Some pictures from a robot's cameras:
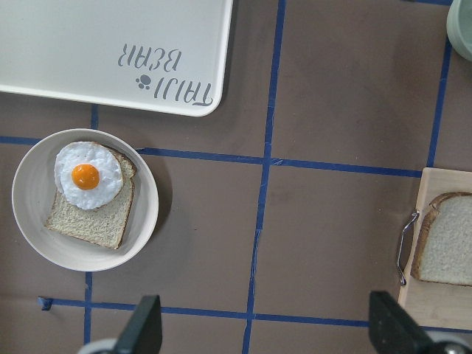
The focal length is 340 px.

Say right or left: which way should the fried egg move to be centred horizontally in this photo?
right

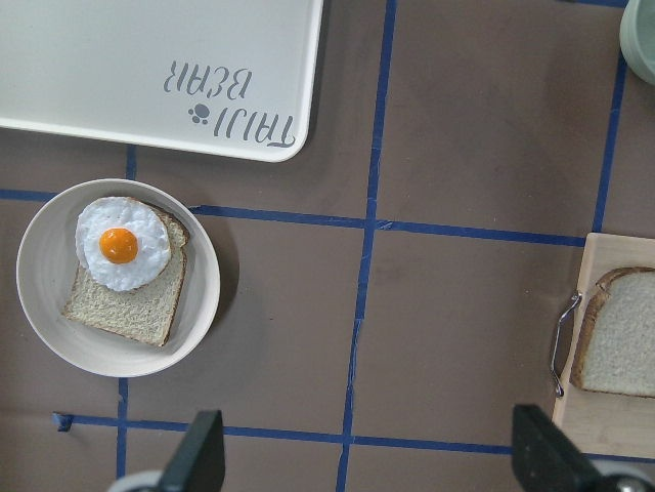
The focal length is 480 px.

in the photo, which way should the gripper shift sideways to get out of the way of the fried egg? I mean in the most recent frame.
right

